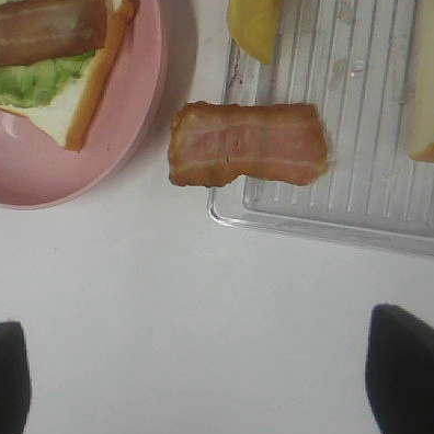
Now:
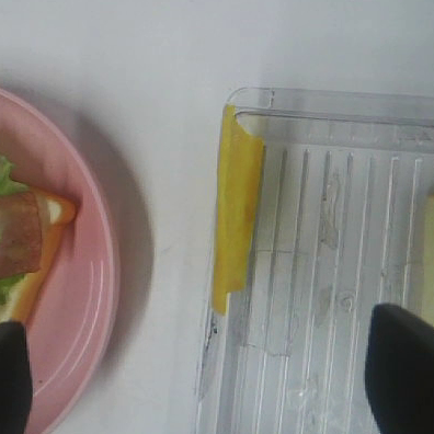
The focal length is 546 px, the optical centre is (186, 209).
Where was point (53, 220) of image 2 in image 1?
[115, 9]
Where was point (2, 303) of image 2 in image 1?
[77, 77]
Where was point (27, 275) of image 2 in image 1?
[96, 53]
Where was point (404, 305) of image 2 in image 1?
[407, 67]
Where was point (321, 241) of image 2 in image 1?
[337, 20]
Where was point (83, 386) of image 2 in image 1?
[137, 132]
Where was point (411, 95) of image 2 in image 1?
out of view
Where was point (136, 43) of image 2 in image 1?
out of view
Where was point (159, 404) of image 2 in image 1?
hidden
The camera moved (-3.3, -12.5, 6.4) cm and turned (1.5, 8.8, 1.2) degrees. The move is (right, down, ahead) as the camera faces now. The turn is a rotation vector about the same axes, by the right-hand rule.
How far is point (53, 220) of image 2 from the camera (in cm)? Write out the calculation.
Match in image 1: (115, 9)
Lens distortion: small
With the camera's turn undone = (115, 9) rotated by (-1.5, -8.8, -1.2) degrees = (24, 21)
Parallax in y = 21 - 220 = -199 px
Pixels from centre = 21 - 209 = -188 px
Depth = (focal length * move down - pixels from centre * move ahead) / parallax = (546 * (-12.5) - (-188) * 6.4) / (-199) = (-6825 - (-1203.2)) / (-199) = -5621.8 / (-199) = 28.3 cm
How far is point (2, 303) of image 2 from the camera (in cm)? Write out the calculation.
Match in image 1: (77, 77)
Lens distortion: small
With the camera's turn undone = (77, 77) rotated by (-1.5, -8.8, -1.2) degrees = (-15, 90)
Parallax in y = 90 - 303 = -213 px
Pixels from centre = 90 - 209 = -119 px
Depth = (focal length * move down - pixels from centre * move ahead) / parallax = (546 * (-12.5) - (-119) * 6.4) / (-213) = (-6825 - (-761.6)) / (-213) = -6063.4 / (-213) = 28.5 cm
